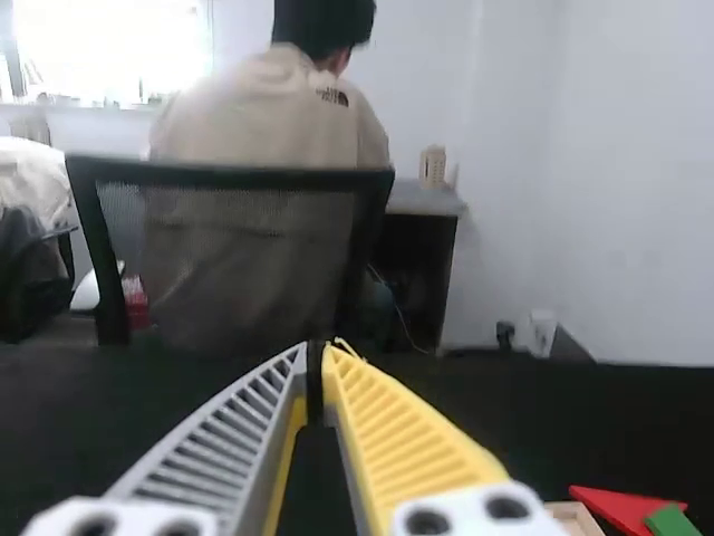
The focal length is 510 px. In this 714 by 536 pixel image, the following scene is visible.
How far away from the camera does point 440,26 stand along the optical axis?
6.008 feet

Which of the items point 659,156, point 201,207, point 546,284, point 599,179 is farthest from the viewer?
point 546,284

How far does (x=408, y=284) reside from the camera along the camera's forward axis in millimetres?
1665

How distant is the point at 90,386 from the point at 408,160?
1.535 m

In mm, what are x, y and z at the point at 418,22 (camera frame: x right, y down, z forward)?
(266, -857, 1833)

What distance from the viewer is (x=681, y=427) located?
582 mm

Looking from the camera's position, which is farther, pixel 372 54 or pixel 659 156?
pixel 372 54

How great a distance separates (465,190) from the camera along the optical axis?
6.612ft

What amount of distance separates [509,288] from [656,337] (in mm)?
702

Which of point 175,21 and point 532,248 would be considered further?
point 175,21

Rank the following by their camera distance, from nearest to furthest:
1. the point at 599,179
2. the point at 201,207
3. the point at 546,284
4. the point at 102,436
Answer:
the point at 102,436 < the point at 201,207 < the point at 599,179 < the point at 546,284

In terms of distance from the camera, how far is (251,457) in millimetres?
87

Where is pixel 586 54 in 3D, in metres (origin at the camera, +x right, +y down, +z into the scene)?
(0.675, -0.580, 1.426)

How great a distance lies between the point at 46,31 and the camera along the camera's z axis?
194.9 cm

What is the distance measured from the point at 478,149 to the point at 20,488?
1.760 meters

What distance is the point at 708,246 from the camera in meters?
0.966

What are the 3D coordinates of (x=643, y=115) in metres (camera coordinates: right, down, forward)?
(0.699, -0.342, 1.195)

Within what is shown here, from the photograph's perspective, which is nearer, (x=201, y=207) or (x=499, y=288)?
(x=201, y=207)

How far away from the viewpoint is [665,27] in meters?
1.146

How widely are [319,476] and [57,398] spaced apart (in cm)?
31.7

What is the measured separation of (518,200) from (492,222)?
0.152m

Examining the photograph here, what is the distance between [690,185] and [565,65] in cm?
64.3

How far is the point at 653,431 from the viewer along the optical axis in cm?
57.1
